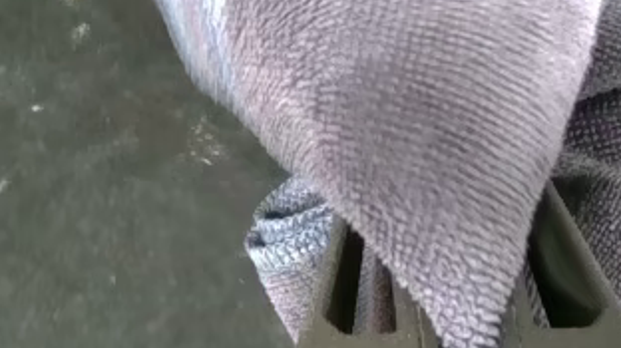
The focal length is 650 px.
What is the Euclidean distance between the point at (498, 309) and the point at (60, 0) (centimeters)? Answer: 14.5 cm
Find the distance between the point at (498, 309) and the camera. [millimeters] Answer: 80 mm
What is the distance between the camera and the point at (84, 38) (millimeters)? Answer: 177 mm
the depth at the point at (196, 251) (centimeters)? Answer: 18.8 cm
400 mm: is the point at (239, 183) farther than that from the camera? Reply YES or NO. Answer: NO
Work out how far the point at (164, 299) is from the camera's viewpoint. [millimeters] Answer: 188 mm
